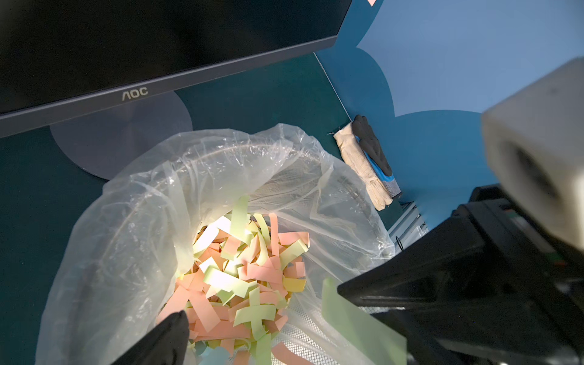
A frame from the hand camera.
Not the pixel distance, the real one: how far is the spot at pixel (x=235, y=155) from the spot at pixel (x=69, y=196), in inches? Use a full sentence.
From the spot at pixel (x=235, y=155) to the spot at pixel (x=69, y=196) it is 12.9 inches.
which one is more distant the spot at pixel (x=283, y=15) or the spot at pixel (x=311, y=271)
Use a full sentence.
Depth comparison of the spot at pixel (x=283, y=15) and the spot at pixel (x=311, y=271): the farther is the spot at pixel (x=311, y=271).
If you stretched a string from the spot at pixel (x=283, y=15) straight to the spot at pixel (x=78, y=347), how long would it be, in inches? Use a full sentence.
Going straight from the spot at pixel (x=283, y=15) to the spot at pixel (x=78, y=347) covers 11.7 inches.
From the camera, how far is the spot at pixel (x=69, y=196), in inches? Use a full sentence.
The spot at pixel (x=69, y=196) appears at a camera distance of 11.9 inches.
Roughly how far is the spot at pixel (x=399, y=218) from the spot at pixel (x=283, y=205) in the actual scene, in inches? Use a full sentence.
The distance from the spot at pixel (x=399, y=218) to the spot at pixel (x=283, y=205) is 19.4 inches.
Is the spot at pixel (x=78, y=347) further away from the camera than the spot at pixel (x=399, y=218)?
no
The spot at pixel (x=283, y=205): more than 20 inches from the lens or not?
no
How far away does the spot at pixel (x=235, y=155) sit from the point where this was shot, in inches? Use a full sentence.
The distance from the camera to the spot at pixel (x=235, y=155) comes out to 5.8 inches.
